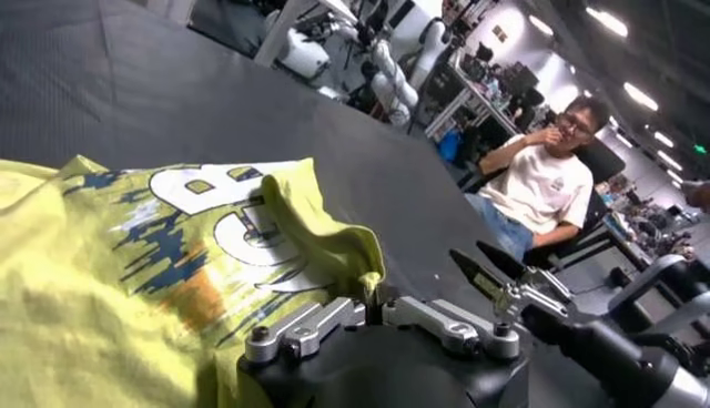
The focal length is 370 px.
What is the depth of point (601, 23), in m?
4.98
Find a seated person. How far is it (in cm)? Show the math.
Location: (543, 183)
Endpoints: (526, 134), (582, 228)
Size in the image = sqrt((582 - 526)^2 + (228 - 134)^2) = 109 px
Actual size ≈ 44.5 cm
Depth = focal length * actual size / size in the image = 370 * 44.5 / 109 = 151.1 cm
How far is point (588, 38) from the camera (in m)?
5.14
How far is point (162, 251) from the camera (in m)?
0.24
